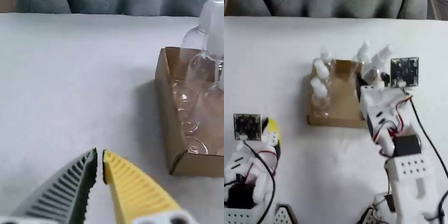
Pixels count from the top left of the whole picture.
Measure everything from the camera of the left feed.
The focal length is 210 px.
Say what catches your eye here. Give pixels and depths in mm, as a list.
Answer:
- white table (48,84): 286 mm
- cardboard box (215,164): 187 mm

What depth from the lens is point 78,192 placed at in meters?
0.09

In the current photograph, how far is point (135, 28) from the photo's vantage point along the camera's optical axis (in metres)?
0.38

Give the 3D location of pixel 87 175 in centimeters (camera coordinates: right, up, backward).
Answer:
(-1.2, -3.2, -10.7)

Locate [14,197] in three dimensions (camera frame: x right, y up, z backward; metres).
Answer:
(-0.089, -0.078, -0.194)

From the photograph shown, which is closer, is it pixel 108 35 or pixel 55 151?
pixel 55 151

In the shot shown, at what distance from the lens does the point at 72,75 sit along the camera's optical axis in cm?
29.8

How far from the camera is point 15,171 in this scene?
0.21 meters

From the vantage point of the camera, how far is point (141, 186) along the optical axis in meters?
0.10

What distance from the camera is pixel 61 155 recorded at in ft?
0.72

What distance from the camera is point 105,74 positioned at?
0.987ft

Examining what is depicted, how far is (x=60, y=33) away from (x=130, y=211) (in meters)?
0.34

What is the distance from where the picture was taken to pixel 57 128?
242 mm

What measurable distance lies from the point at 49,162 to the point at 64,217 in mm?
146

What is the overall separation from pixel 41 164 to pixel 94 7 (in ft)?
1.07

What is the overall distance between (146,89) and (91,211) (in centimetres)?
16.7

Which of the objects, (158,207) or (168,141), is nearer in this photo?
(158,207)

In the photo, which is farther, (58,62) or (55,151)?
(58,62)
